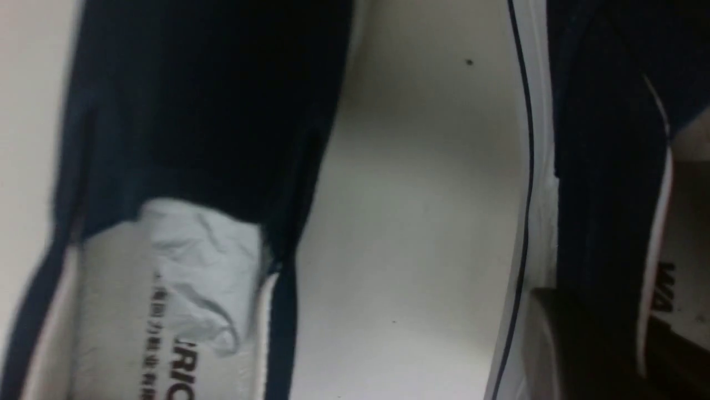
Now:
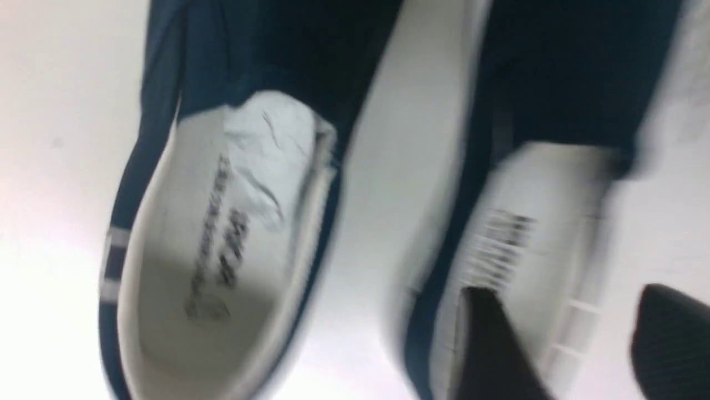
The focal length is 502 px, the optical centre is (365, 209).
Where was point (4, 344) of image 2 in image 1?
out of view
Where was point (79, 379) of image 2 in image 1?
out of view
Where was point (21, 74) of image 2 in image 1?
out of view
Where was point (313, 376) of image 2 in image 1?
out of view
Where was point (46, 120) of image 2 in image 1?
out of view
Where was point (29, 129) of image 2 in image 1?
out of view
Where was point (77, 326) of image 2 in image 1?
out of view
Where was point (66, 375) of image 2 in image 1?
out of view
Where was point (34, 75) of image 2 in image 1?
out of view
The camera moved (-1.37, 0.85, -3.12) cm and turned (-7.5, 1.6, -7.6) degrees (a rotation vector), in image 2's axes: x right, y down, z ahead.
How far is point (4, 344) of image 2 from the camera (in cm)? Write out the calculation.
Same point in image 1: out of view, so can't triangulate
Depth ≈ 23.1 cm
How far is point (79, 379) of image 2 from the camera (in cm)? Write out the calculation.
Same point in image 1: out of view, so can't triangulate
Depth ≈ 23.8 cm
